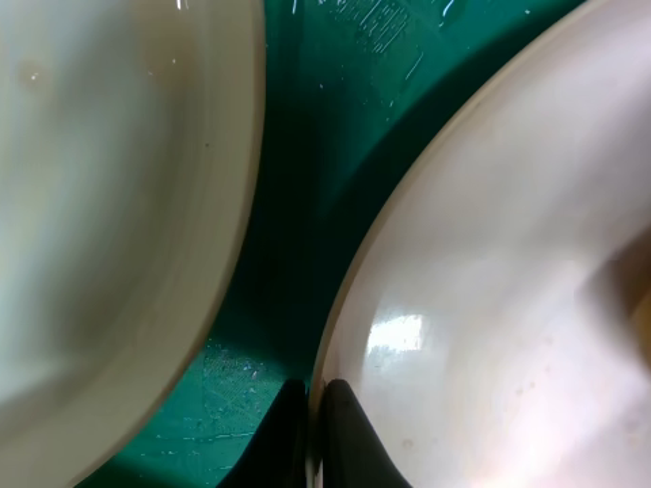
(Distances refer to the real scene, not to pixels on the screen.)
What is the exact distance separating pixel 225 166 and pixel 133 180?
0.058ft

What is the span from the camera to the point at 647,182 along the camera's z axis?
93mm

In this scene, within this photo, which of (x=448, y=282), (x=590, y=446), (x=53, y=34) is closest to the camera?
(x=53, y=34)

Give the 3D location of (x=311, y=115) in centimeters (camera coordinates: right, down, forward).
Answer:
(-0.3, -2.4, 8.4)

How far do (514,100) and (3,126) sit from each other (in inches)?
3.69

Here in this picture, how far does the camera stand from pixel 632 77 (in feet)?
0.28

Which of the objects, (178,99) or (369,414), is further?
(369,414)

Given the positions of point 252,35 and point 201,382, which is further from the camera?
point 201,382

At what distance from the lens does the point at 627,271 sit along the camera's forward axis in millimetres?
101

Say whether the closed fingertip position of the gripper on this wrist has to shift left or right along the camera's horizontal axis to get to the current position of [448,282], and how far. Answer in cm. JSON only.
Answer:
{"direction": "right", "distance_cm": 2.9}

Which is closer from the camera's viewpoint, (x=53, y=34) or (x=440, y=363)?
(x=53, y=34)

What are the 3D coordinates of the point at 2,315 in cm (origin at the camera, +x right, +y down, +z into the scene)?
(-6.6, 1.5, 8.8)

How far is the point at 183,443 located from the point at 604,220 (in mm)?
109

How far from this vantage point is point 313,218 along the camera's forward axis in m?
0.09

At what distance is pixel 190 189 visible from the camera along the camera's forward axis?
0.08 metres

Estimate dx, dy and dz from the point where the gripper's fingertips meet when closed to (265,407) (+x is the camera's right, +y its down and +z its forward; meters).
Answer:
(-0.011, 0.005, 0.010)

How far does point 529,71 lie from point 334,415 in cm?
7.2

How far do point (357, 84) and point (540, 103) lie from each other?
0.115ft

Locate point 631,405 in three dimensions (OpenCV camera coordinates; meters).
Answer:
(0.078, 0.042, 0.113)

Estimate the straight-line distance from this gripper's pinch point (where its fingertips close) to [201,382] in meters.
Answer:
0.03

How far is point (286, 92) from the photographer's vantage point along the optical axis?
0.08 m

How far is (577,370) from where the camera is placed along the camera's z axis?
0.11 m

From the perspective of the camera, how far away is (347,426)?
0.07 m

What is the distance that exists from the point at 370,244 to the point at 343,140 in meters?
0.02

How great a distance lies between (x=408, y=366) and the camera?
0.10 m

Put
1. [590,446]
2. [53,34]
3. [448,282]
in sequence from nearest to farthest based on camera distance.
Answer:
1. [53,34]
2. [448,282]
3. [590,446]

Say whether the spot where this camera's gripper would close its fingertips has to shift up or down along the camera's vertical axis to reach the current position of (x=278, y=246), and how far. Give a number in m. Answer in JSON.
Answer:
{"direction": "up", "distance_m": 0.034}
